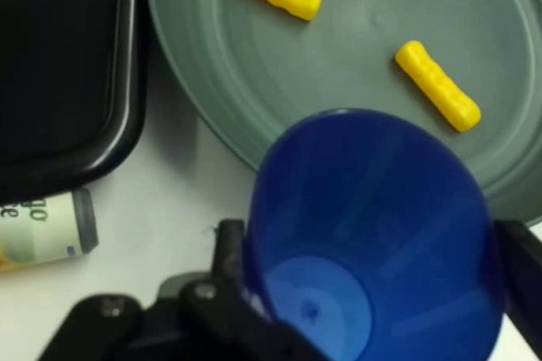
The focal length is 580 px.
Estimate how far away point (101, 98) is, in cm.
26.2
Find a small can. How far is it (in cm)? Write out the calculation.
Position in the image: (21, 233)
Opposite edges: (13, 204), (24, 267)
Apparent span = √((24 − 13)² + (267 − 204)²) = 64 px
Real span ≈ 2.4 cm
Depth = focal length × real span ÷ apparent span = 580 × 2.4 ÷ 64 = 21.8 cm
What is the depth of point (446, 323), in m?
0.166
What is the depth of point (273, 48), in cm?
28.8
